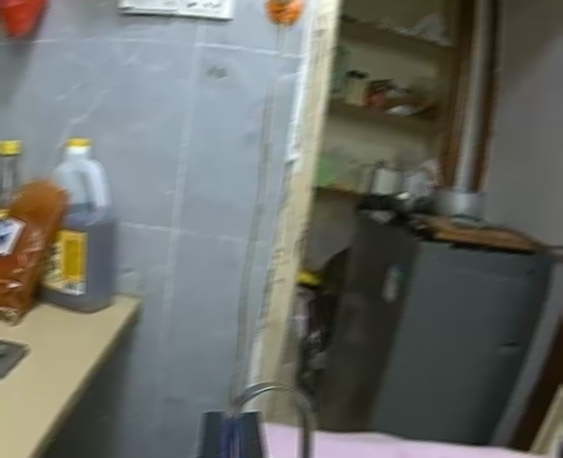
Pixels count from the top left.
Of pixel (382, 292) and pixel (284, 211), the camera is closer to pixel (284, 211).
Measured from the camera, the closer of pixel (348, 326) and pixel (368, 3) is pixel (348, 326).
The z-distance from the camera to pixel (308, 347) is 1.7 meters.
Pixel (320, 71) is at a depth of 0.7 meters.
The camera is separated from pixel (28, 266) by 0.5 meters.
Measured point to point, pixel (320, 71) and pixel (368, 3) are 1.5 meters apart.
